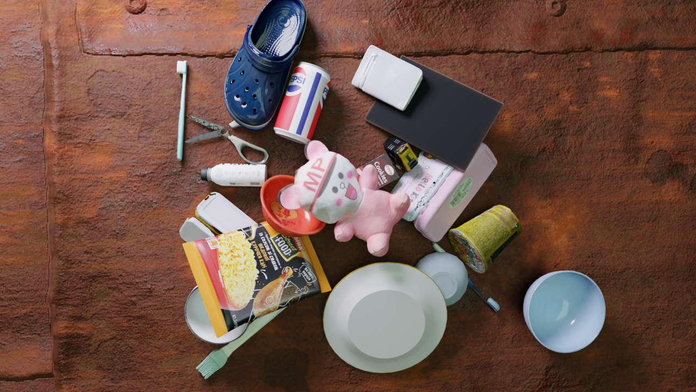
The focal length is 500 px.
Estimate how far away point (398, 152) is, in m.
0.898
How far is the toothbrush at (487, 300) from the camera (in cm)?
95.8
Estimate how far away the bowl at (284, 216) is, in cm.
88.6
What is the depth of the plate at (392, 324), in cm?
91.1
